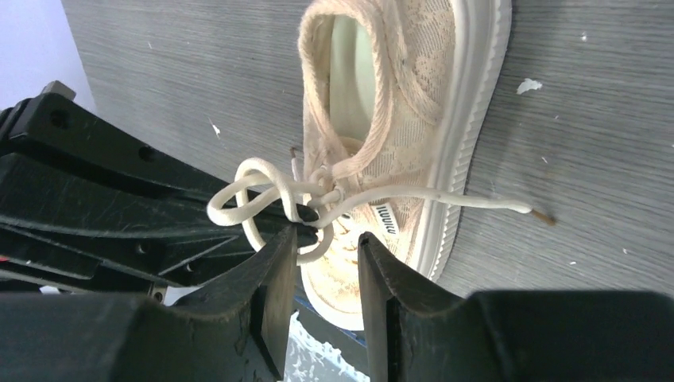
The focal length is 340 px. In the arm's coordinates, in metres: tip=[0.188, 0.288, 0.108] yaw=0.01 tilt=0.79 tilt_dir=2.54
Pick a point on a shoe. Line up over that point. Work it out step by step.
Shoe: pixel (400, 57)
Going straight down, the gripper lands at: (363, 212)
Error right in the picture ~ 0.017 m
Error up in the picture ~ 0.072 m
Picture right, in the arm's axes = (cos(yaw), sin(yaw)) = (cos(0.01), sin(0.01)) = (1.000, 0.010)
Picture up, in the arm's axes = (-sin(yaw), cos(yaw)) = (-0.010, 1.000)
Move = error right * picture right + error up * picture up = 0.017 * (1.000, 0.010) + 0.072 * (-0.010, 1.000) = (0.016, 0.072) m
Target = tip + move = (0.188, 0.288) + (0.016, 0.072) = (0.204, 0.360) m
Length of the move = sqrt(0.016**2 + 0.072**2) = 0.074 m
Lined up before the move (within 0.02 m)? 0.074 >= 0.02, so no
